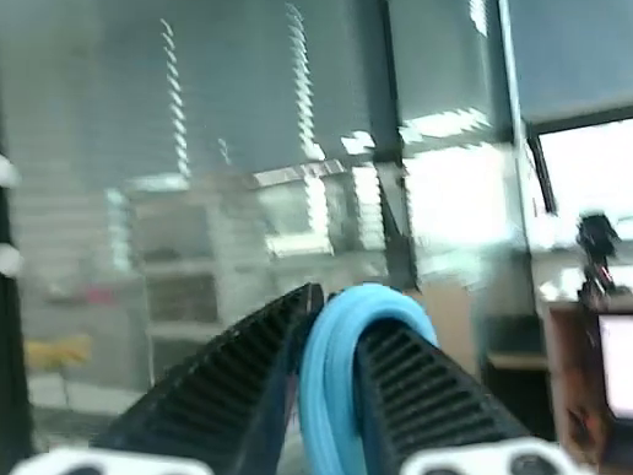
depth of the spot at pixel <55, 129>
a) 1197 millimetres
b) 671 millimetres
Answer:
b)
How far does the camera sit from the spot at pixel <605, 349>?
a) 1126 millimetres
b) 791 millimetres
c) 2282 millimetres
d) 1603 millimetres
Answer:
a)
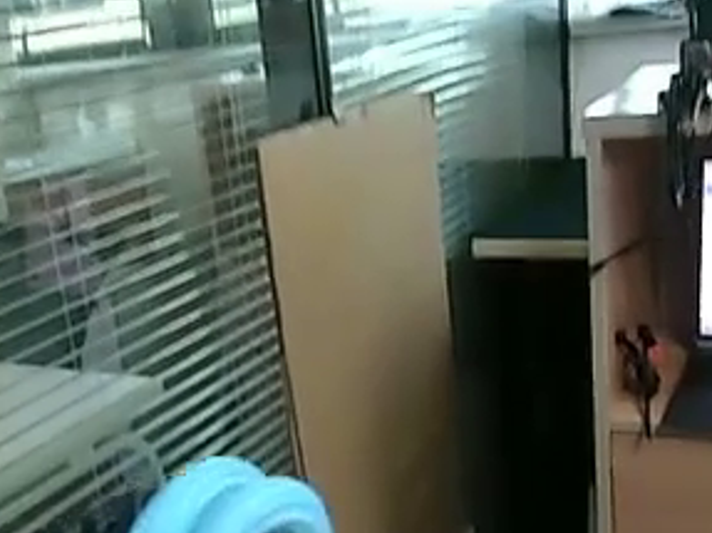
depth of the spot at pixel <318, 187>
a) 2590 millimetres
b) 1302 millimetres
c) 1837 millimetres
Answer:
b)
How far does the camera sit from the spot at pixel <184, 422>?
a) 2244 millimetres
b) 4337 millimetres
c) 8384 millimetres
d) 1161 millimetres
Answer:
d)
